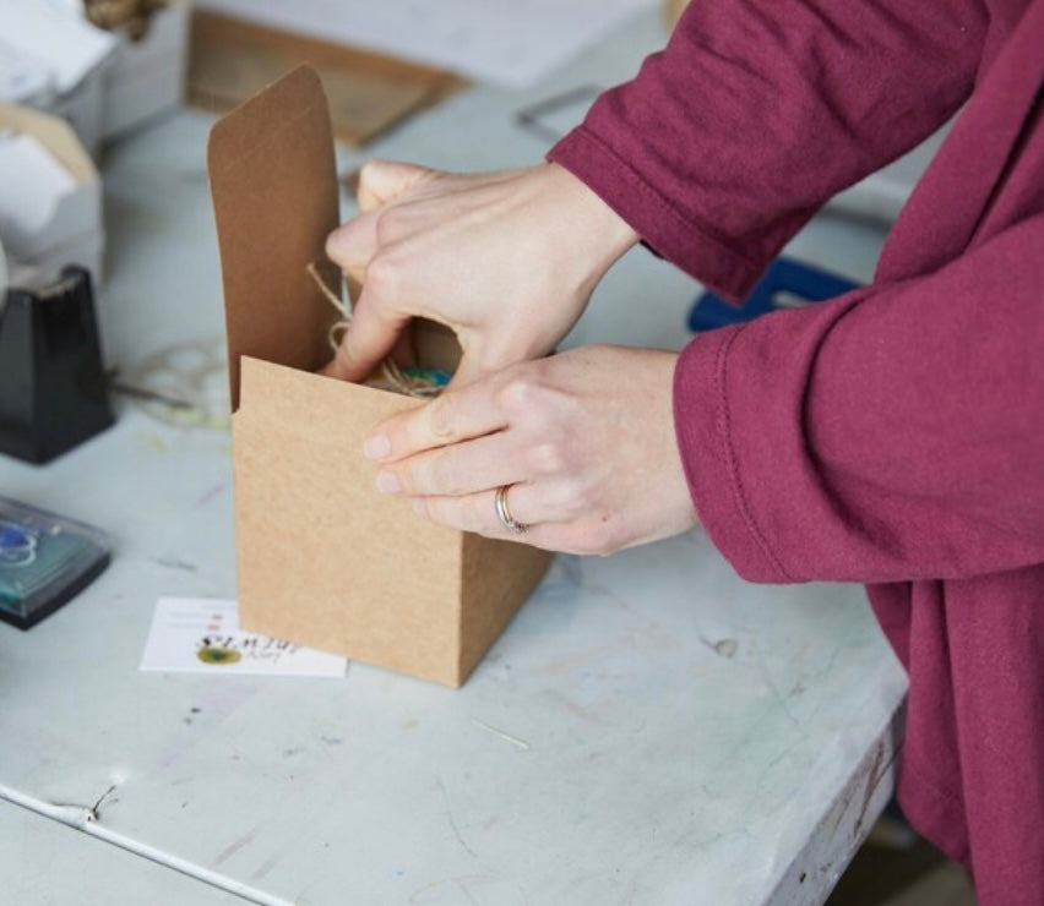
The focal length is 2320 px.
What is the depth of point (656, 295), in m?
1.329
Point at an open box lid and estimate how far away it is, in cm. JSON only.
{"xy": [276, 223], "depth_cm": 99.5}
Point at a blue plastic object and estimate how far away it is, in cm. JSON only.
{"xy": [770, 295], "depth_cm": 127.5}
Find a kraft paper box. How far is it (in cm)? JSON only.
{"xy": [321, 430], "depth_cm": 96.5}
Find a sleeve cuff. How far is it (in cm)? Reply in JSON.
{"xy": [656, 214], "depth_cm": 99.4}
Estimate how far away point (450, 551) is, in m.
0.972
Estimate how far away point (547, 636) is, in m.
1.052
